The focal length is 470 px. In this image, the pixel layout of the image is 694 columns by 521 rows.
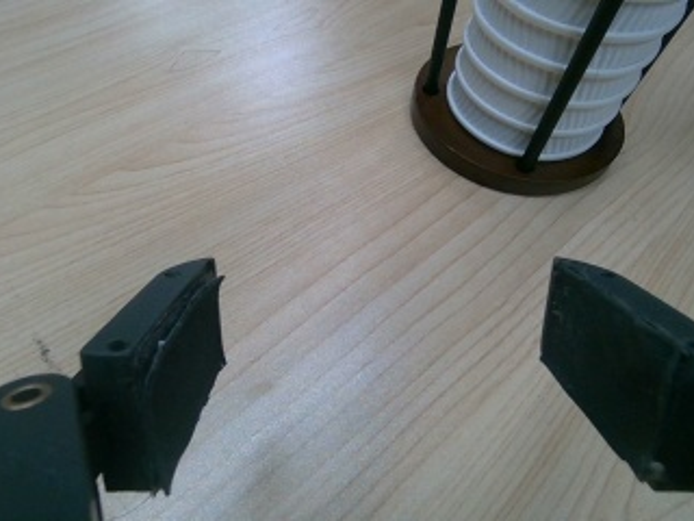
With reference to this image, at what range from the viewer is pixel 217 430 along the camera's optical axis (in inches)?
6.11

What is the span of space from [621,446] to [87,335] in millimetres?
168

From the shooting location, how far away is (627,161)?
0.792 feet

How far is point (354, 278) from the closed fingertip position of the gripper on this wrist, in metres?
0.078

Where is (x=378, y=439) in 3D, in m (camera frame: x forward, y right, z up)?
(0.158, 0.010, -0.060)

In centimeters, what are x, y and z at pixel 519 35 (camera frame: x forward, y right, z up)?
(18.2, 6.6, 8.6)

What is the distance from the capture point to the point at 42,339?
167 millimetres

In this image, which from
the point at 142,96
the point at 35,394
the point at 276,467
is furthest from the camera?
the point at 142,96

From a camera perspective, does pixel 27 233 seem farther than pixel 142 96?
No

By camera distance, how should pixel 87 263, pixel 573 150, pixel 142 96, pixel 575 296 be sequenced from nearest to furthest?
pixel 575 296 < pixel 87 263 < pixel 573 150 < pixel 142 96

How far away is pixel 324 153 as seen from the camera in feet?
0.750

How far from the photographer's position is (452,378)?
0.563ft

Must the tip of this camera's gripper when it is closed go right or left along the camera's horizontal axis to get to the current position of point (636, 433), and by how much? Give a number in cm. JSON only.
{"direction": "right", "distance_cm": 3.9}

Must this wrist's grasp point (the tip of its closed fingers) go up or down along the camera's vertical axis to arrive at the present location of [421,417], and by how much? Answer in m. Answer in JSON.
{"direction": "down", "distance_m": 0.047}

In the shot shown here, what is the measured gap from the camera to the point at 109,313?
0.573 feet

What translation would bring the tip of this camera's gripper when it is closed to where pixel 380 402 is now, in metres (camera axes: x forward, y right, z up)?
(0.051, 0.005, -0.042)

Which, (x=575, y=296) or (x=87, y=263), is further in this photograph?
(x=87, y=263)

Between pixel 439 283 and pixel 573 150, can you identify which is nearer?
pixel 439 283

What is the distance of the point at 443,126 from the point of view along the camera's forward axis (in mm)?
229

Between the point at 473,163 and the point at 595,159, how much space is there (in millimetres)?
60

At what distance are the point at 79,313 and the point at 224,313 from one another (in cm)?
5.4

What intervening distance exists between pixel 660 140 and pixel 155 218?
259mm

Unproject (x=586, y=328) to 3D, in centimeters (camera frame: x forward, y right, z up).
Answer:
(8.6, 4.4, -1.2)

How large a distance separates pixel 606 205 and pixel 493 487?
0.144m

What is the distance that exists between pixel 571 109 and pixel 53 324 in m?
0.220

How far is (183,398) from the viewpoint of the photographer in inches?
3.17

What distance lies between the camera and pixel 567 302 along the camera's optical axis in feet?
0.302
